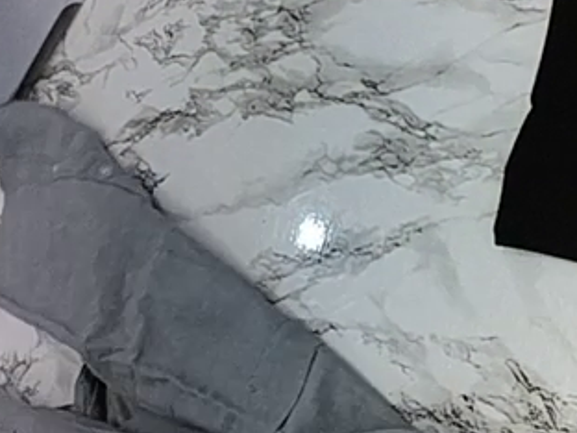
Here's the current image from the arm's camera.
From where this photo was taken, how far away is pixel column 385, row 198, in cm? 36.9 cm
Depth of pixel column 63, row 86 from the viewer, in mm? 633 mm
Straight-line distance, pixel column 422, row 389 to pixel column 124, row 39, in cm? 43.2 cm
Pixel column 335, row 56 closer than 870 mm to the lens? Yes
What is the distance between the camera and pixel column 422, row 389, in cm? 32.6 cm
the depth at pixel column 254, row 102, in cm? 45.4 cm
